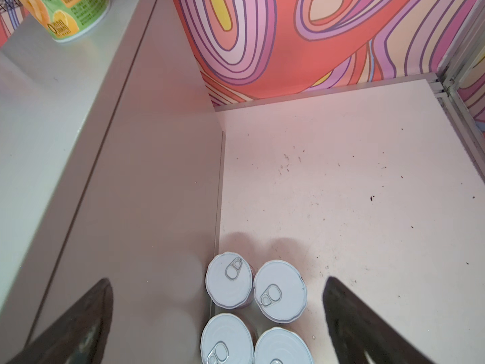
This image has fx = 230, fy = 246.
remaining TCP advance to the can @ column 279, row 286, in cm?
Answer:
15.5 centimeters
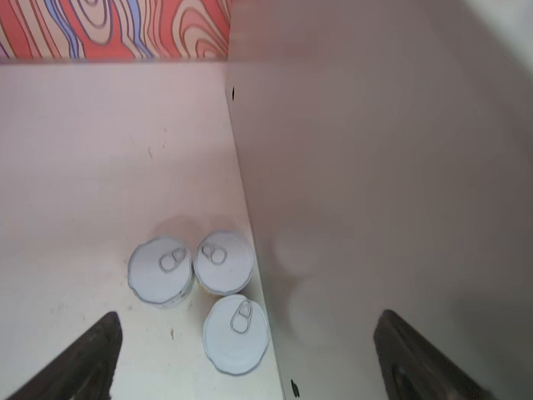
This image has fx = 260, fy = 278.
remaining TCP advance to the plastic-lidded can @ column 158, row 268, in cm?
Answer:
16.6 centimeters
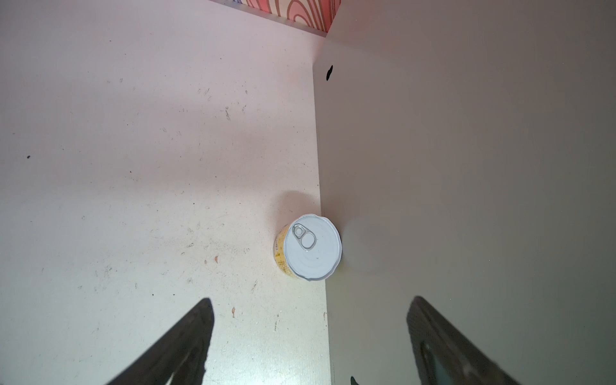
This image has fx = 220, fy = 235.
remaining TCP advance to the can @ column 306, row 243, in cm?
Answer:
14.2 centimeters
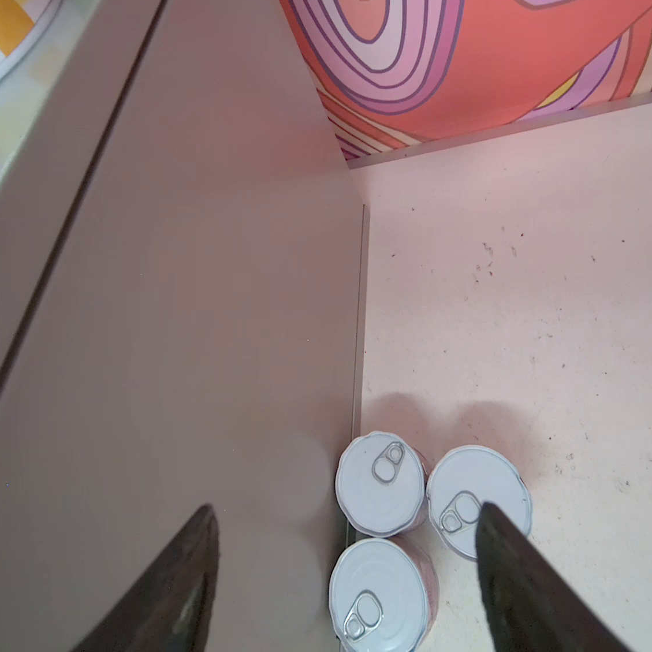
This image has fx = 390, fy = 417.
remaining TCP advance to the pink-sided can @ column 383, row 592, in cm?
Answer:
10.5 centimeters
